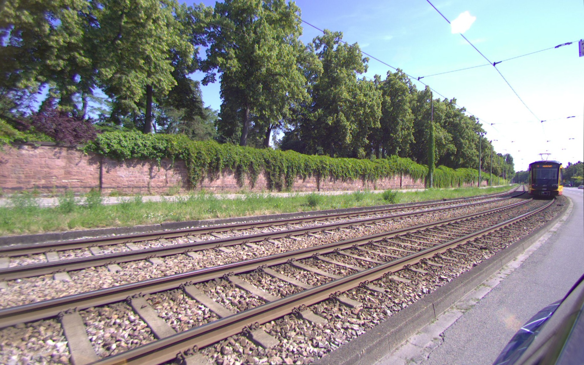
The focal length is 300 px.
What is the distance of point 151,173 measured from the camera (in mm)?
14864

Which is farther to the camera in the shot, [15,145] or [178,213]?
[15,145]

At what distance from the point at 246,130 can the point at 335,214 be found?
12.1 m

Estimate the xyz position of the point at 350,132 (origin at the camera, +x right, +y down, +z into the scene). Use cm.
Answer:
(674, -487, 3251)

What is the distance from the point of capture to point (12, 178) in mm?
11233

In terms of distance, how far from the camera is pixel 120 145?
13586 mm

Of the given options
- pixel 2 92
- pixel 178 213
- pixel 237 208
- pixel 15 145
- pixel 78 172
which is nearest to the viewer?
pixel 178 213

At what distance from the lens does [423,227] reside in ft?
30.2

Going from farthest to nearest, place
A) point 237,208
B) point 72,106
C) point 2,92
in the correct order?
point 72,106, point 2,92, point 237,208

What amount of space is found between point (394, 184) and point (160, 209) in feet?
96.0

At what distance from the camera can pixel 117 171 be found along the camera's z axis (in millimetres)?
13741

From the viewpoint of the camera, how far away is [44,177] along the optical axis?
11939 millimetres

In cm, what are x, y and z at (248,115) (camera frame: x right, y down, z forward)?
(-273, -424, 2093)

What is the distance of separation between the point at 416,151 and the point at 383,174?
19972 millimetres

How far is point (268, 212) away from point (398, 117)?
3468 cm

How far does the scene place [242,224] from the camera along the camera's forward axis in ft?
27.4

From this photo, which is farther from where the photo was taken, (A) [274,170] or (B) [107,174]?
(A) [274,170]

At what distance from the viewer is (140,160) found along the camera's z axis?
14.2 meters

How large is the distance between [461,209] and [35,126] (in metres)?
19.0

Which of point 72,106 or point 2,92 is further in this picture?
point 72,106

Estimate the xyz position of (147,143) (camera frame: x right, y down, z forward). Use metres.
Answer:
(-6.69, -1.62, 14.36)

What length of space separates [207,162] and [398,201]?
10.7 meters

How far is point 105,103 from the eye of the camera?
1641 cm
